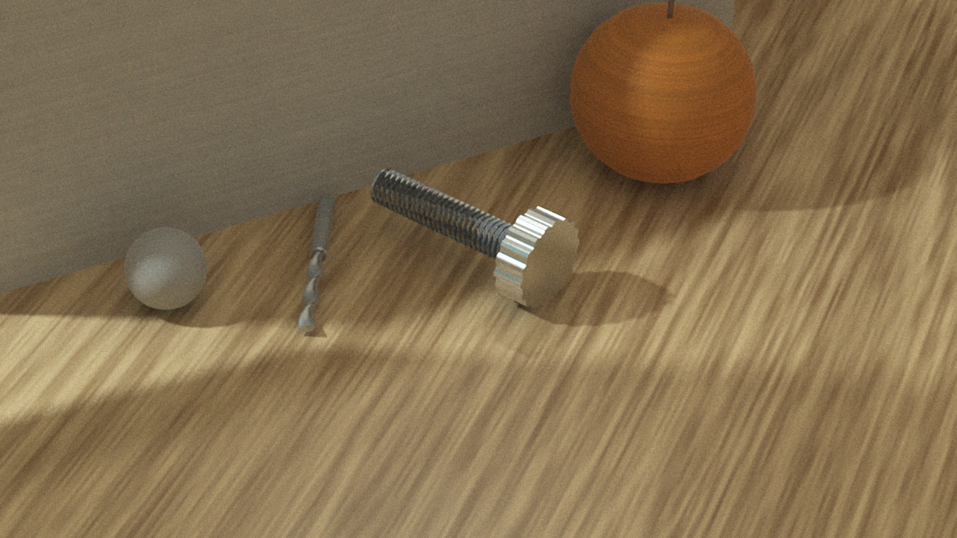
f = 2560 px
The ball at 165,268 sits 981 millimeters from the camera.
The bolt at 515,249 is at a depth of 990 millimeters.
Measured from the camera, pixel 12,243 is 997 millimeters away.
